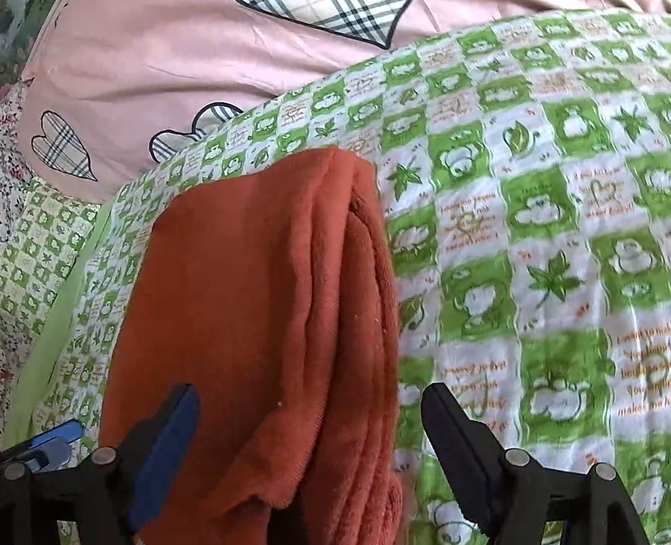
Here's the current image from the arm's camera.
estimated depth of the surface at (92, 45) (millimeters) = 308
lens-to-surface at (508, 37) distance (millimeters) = 227
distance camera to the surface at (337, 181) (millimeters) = 200
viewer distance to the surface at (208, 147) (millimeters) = 407
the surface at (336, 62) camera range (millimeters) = 343
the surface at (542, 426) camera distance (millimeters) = 106
